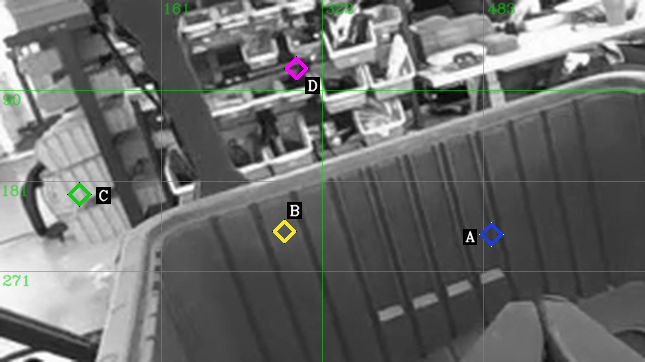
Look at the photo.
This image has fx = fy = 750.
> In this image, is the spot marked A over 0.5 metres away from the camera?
Yes
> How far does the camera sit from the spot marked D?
2.44 metres
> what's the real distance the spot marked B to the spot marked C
2.54 metres
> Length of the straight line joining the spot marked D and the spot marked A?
1.88 metres
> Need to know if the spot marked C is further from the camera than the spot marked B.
Yes
